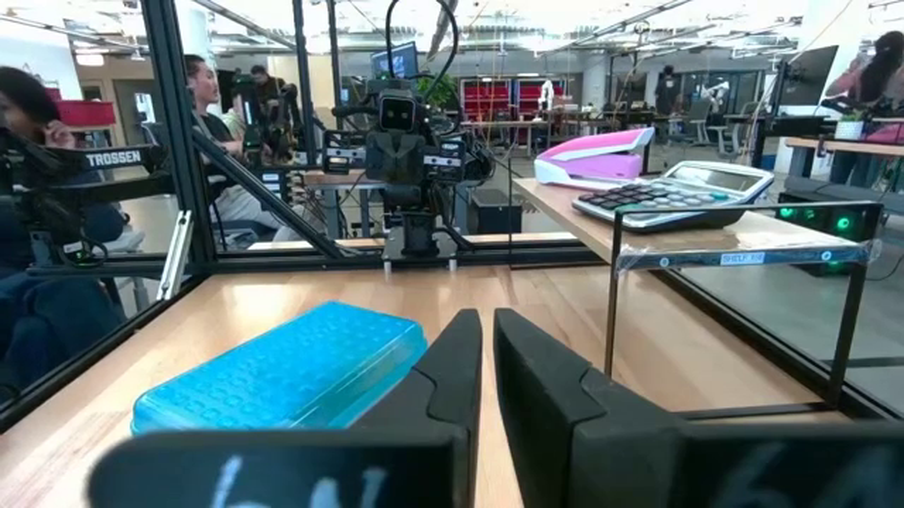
To bring the tool in line with the box at column 284, row 370, nudge it left.
Ignoring sideways offset, the box at column 284, row 370 is ahead of the fingertips along the tool axis by 21 cm.
Per the wrist feed, pointing the jaws at the box at column 284, row 370 needs a move down.
